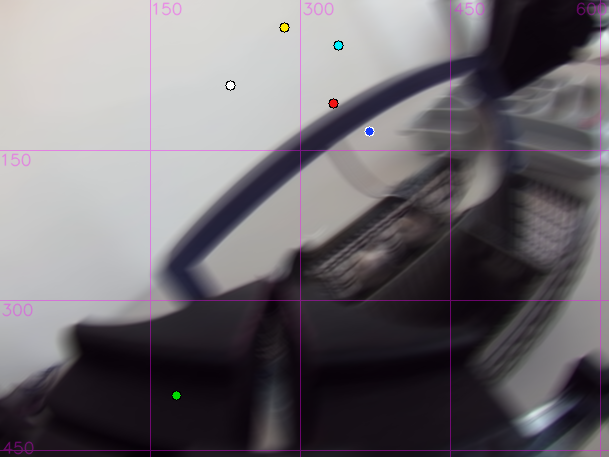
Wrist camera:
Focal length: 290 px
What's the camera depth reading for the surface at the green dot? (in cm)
3.6 cm.
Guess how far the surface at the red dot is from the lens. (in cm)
74.3 cm.
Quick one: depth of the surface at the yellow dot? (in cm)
61.9 cm.
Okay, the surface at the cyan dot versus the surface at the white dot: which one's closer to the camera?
The surface at the white dot.
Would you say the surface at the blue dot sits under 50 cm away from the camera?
No.
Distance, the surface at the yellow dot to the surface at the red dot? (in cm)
25.1 cm.
